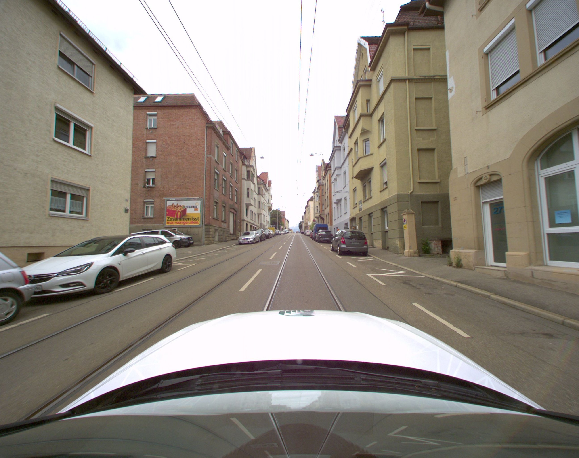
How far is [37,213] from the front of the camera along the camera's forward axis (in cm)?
746

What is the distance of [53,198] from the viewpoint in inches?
318

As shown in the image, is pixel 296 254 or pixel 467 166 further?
pixel 296 254

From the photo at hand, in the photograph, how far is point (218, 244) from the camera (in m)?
23.1

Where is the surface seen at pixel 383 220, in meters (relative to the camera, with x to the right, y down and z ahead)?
(6.18, -0.51, 14.85)

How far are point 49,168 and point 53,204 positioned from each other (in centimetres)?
129

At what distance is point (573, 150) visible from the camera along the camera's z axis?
4991mm

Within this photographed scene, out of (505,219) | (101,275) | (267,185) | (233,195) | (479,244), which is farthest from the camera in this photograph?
(267,185)

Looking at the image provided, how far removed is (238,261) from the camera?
10359mm

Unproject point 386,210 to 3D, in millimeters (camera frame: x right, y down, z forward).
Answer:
(6516, -1223, 15185)

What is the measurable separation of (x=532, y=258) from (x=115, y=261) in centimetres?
1100

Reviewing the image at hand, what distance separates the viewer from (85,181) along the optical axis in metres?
9.20

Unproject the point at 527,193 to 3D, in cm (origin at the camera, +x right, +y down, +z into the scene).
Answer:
(622, -89, 577)

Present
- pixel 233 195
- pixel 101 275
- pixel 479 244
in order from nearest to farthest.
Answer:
pixel 101 275 → pixel 479 244 → pixel 233 195

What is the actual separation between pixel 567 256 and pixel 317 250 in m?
11.6

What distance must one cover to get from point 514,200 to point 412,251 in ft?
19.2

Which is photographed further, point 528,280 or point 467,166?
point 467,166

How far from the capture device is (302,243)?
24337 millimetres

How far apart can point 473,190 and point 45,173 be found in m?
15.0

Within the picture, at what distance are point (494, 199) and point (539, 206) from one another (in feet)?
4.66

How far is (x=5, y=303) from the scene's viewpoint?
3.69 metres

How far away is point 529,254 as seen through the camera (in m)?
5.68

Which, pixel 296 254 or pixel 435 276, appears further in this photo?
pixel 296 254
